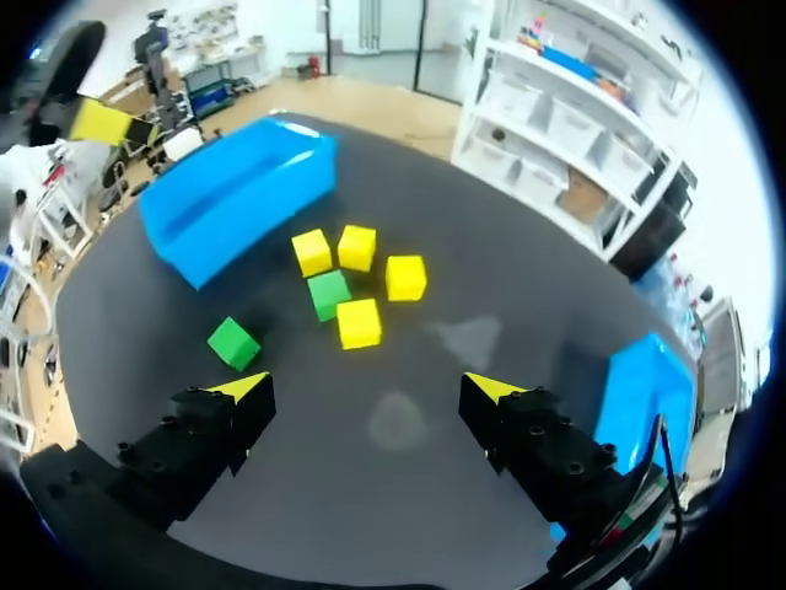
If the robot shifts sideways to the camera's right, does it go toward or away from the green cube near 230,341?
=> away from
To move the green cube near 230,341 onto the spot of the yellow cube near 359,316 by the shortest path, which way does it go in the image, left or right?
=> right
